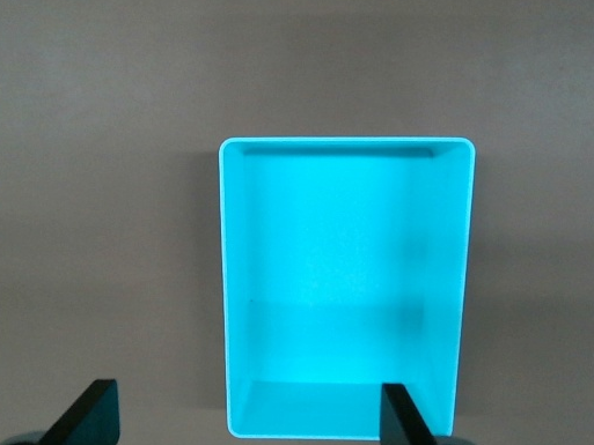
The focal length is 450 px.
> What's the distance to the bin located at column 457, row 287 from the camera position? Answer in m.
0.436 meters
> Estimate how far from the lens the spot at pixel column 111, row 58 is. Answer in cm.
50.6 centimeters
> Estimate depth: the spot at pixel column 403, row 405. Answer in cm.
13.0 centimeters
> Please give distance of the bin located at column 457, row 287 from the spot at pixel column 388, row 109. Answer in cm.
21.2 centimeters
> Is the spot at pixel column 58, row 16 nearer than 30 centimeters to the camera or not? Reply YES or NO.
NO
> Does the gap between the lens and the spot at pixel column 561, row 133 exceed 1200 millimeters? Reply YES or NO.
NO
